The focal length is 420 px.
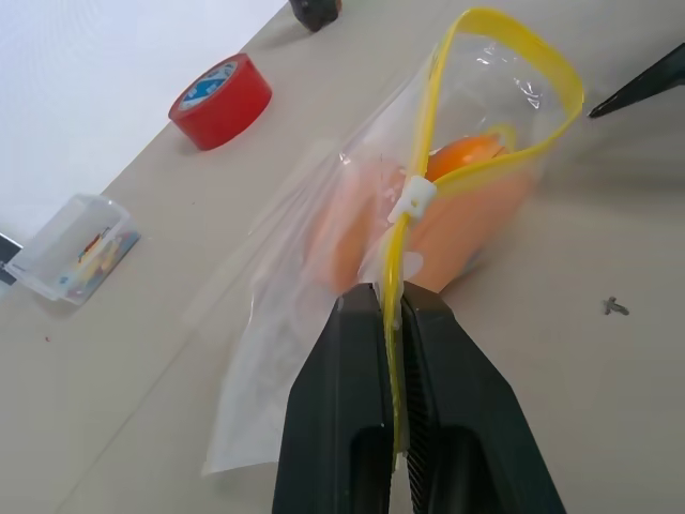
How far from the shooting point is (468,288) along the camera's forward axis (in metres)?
0.19

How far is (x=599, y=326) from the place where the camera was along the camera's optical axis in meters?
0.15

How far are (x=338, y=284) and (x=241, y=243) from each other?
0.461 ft

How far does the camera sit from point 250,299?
26.5 cm

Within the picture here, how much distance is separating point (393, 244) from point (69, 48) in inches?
30.41

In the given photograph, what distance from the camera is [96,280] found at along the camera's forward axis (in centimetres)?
39.1

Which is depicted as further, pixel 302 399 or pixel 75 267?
pixel 75 267

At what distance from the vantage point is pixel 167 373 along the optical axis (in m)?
0.26

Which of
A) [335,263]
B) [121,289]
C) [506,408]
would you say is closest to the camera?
[506,408]

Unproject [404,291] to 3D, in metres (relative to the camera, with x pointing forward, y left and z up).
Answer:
(0.084, -0.012, -0.006)

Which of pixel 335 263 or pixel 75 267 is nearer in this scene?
pixel 335 263

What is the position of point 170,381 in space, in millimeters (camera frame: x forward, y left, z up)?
(255, 104, -73)

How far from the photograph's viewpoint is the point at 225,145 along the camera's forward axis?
1.501 ft

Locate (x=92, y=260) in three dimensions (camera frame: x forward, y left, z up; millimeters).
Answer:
(386, 231, 1)

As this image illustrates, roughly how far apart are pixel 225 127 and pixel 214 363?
0.970 feet

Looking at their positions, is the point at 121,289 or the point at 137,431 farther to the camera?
the point at 121,289

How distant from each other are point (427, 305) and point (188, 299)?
0.26 meters

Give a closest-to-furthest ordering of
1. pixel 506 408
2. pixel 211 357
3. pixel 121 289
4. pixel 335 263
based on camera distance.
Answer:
pixel 506 408 < pixel 335 263 < pixel 211 357 < pixel 121 289

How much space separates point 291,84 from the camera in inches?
18.55

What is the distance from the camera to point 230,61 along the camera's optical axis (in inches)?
19.11

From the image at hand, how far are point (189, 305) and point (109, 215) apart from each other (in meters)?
0.22

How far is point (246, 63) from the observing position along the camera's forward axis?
450 mm

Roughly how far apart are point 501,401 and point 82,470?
27.4 centimetres
